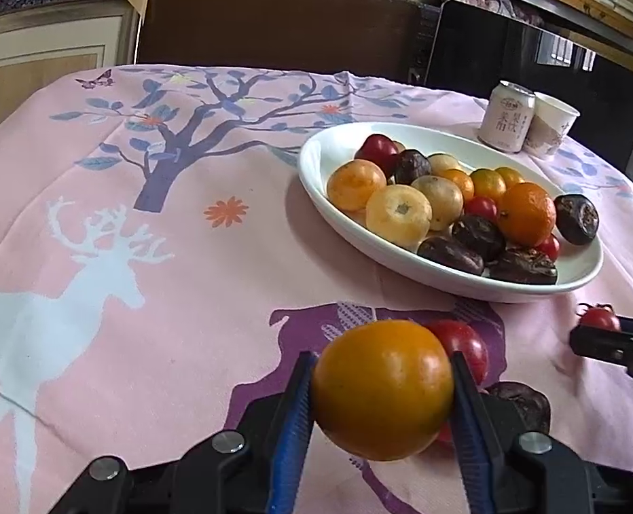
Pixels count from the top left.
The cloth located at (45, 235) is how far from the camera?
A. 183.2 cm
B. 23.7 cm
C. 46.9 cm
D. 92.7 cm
B. 23.7 cm
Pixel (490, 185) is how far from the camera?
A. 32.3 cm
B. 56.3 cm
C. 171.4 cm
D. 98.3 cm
A. 32.3 cm
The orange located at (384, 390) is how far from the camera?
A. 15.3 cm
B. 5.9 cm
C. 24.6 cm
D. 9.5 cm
D. 9.5 cm
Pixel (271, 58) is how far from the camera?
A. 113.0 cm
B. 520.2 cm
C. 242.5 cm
A. 113.0 cm
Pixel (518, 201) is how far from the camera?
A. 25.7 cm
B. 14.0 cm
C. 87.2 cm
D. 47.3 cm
A. 25.7 cm
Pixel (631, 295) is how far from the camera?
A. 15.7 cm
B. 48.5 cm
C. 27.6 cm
C. 27.6 cm
